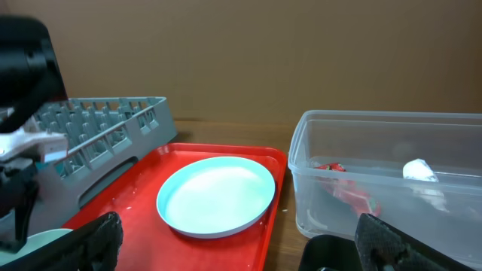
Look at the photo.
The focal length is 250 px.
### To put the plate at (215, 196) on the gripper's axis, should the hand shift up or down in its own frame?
Down

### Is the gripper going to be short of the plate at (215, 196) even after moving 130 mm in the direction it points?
Yes

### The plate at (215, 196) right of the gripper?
No

